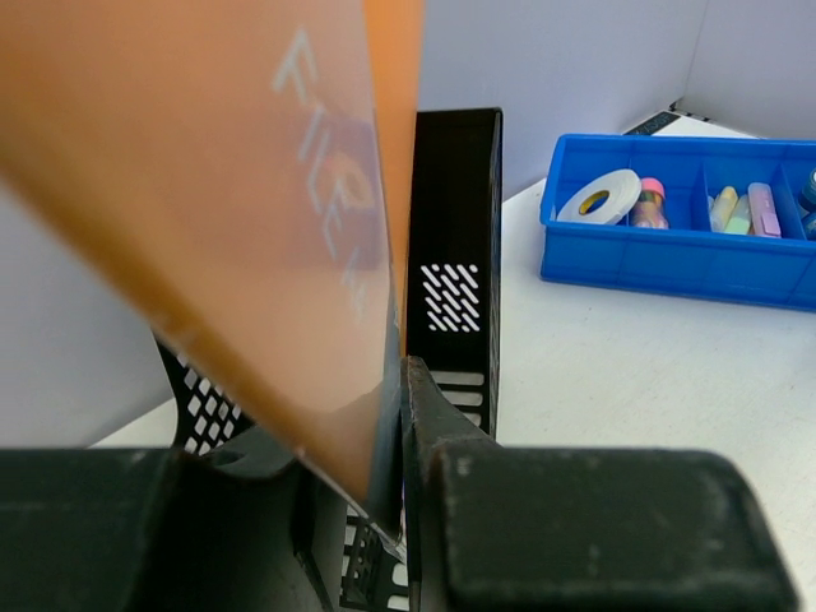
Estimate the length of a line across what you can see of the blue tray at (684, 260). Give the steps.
Actual span ~ 26.7 cm
Edges: (540, 214), (801, 225)
Span in pixels = sqrt((801 - 540)**2 + (225 - 214)**2) = 261 px
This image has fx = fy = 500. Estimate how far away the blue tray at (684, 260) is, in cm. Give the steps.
Distance = focal length * actual span / span in pixels = 500 * 26.7 / 261 = 51.1 cm
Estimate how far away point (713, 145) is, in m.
0.593
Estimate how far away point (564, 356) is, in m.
0.512
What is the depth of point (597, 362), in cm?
50.1
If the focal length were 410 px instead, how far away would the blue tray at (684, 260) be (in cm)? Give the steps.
Distance = focal length * actual span / span in pixels = 410 * 26.7 / 261 = 41.9 cm
